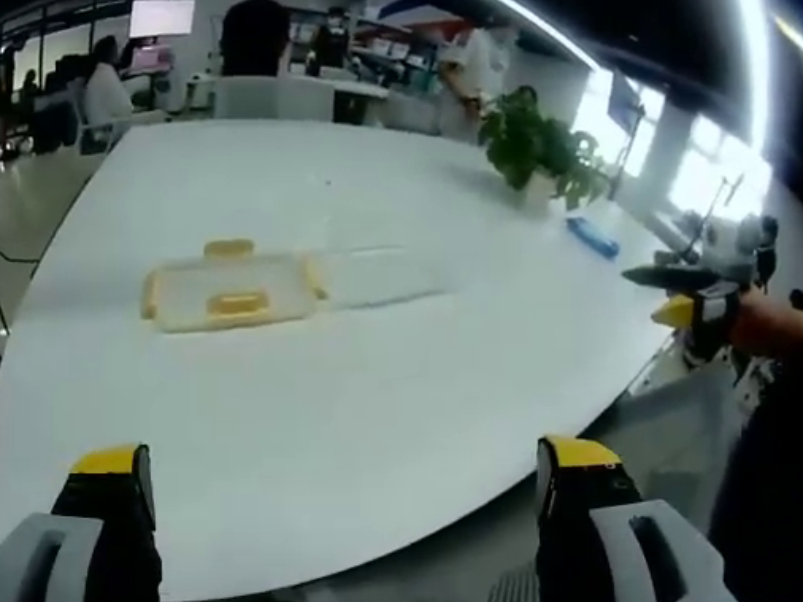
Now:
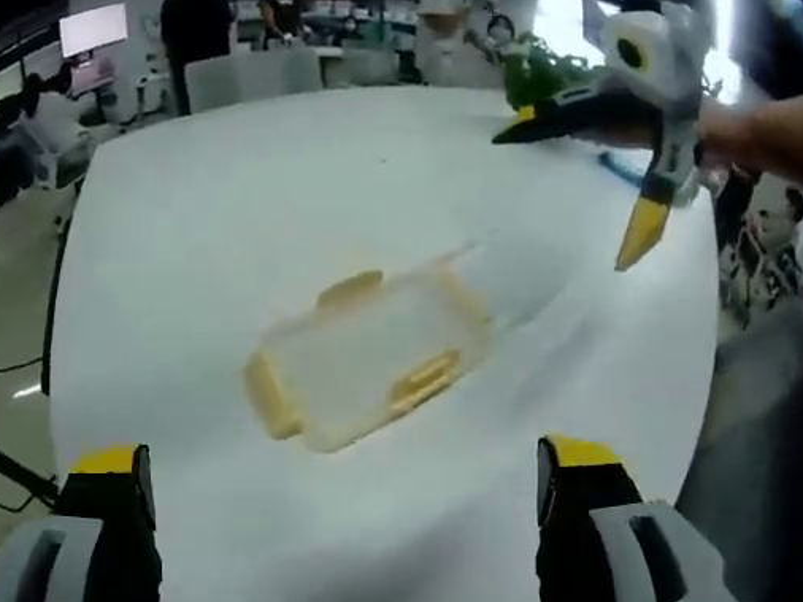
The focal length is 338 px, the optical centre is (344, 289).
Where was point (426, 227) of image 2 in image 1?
[325, 232]
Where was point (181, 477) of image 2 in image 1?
[82, 323]
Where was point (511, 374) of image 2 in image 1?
[318, 334]
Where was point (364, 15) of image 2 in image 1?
[417, 62]
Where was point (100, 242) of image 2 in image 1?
[104, 194]
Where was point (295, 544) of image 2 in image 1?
[116, 373]
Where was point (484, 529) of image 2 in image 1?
[229, 419]
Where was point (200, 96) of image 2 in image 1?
[227, 106]
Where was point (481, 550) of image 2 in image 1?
[218, 432]
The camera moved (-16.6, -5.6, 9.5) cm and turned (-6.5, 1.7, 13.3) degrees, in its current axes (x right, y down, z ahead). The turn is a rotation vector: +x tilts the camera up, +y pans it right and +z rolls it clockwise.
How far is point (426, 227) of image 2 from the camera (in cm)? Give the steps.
In image 1: (325, 232)
Lens distortion: small
Without the rotation = (325, 232) rotated by (6.5, -1.7, -13.3) degrees = (297, 199)
Shift in x = 297 - 426 = -129 px
Pixels from centre = 297 - 344 = -47 px
Depth = (focal length * move right - pixels from centre * move ahead) / shift = (338 * (-16.6) - (-47) * 9.5) / (-129) = (-5610.8 - (-446.5)) / (-129) = -5164.3 / (-129) = 40.0 cm
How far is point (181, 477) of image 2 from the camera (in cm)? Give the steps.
In image 1: (82, 323)
Lens distortion: too large to triangulate
Depth: about 18.0 cm
